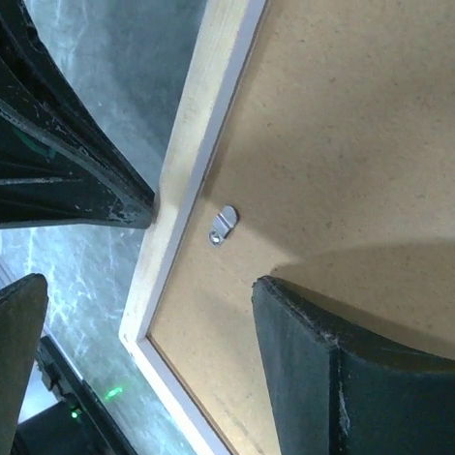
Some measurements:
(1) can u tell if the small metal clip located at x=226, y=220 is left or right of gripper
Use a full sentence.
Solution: To bring the tool in line with the small metal clip located at x=226, y=220, nudge it right.
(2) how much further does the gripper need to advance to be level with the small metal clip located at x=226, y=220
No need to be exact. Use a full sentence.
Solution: The forward distance from the fingertips along the tool axis to the small metal clip located at x=226, y=220 is 0.02 metres.
